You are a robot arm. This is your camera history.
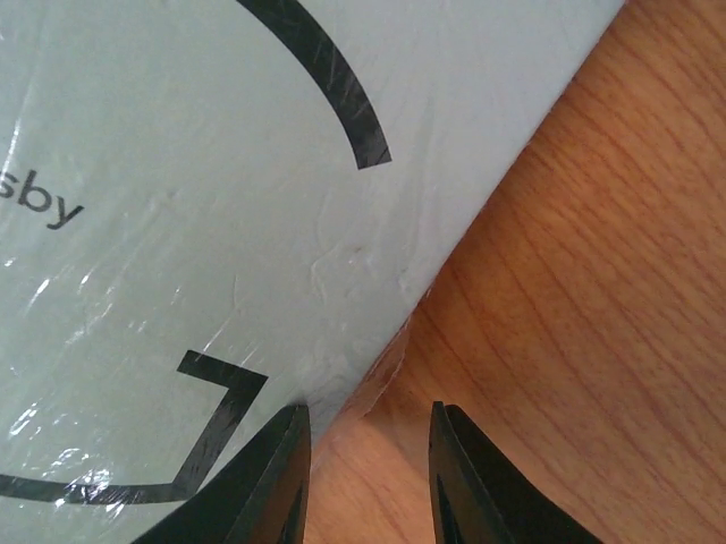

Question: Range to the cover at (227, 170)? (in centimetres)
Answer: 7.8 cm.

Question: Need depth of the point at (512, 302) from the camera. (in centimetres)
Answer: 10.1 cm.

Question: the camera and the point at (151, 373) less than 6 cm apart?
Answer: No.

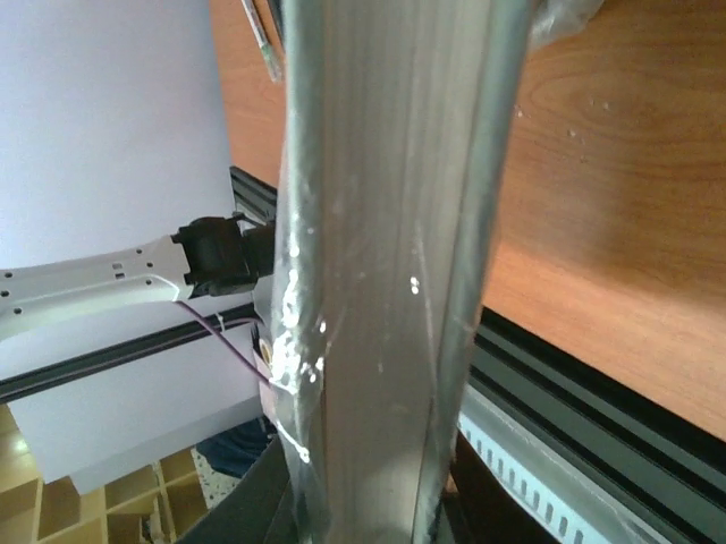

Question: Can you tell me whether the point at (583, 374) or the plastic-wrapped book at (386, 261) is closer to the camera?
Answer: The plastic-wrapped book at (386, 261).

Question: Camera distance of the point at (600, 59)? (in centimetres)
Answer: 19.1 cm.

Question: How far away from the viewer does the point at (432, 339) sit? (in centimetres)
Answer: 6.6 cm.

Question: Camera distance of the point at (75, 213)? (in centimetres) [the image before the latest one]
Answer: 8.0 cm.

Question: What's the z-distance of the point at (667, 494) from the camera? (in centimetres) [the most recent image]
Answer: 21.6 cm.

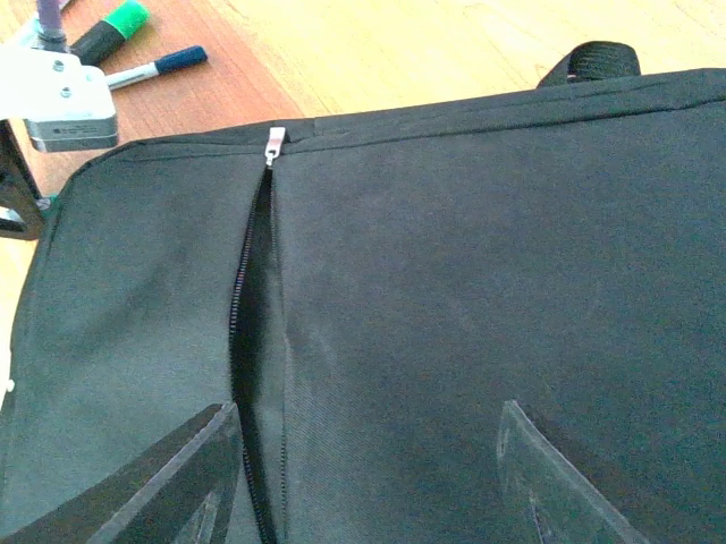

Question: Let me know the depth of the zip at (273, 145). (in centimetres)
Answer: 23.5 cm.

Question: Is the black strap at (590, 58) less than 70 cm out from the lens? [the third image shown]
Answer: Yes.

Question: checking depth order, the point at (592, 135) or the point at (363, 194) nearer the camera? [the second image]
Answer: The point at (363, 194).

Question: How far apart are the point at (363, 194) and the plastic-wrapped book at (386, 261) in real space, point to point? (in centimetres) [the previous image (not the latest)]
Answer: 1.0 cm.

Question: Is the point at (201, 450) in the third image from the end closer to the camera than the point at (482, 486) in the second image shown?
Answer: No.

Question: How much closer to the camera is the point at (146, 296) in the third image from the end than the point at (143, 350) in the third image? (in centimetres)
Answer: 9.5 cm.

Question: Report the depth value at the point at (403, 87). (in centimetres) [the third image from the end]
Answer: 7.6 cm.

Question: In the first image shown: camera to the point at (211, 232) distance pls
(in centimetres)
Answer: 8.0 cm.

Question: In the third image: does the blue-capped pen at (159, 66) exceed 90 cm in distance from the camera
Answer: No.

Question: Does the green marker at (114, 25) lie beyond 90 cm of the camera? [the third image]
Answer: No.

